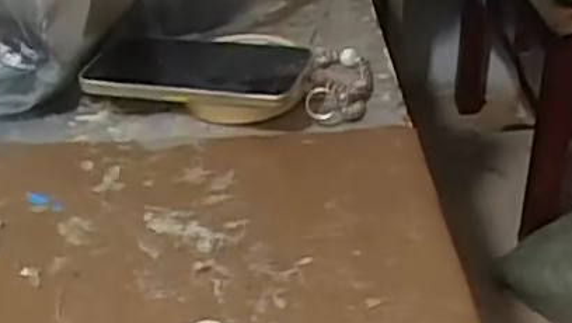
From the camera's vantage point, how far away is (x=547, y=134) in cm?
140.5

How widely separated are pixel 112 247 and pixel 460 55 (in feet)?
5.17

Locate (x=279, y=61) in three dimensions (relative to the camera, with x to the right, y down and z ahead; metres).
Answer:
(-0.005, -0.076, 0.615)

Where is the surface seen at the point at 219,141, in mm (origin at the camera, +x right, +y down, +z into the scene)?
(-46, -14, 548)

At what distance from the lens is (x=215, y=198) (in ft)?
1.62

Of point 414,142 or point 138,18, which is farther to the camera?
point 138,18

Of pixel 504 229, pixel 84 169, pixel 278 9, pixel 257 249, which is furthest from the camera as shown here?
pixel 504 229

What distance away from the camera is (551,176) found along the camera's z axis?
58.70 inches

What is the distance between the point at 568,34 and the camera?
1.20m

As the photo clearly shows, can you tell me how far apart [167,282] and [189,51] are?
0.740 feet

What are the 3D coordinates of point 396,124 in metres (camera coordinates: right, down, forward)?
(0.076, -0.026, 0.557)

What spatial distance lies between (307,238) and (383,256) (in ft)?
0.15

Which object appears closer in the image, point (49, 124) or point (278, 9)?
point (49, 124)

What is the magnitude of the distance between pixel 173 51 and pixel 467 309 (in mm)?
305

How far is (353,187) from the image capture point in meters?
0.50

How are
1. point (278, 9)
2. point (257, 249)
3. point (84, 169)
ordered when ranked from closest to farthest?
point (257, 249) < point (84, 169) < point (278, 9)

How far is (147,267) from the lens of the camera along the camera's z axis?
442 millimetres

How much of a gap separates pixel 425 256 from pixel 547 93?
0.97 m

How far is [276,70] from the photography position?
0.63 meters

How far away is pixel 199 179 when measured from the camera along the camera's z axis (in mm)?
509

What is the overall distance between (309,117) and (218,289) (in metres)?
0.17

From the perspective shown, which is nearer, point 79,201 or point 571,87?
point 79,201

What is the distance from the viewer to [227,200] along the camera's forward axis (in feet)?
1.61
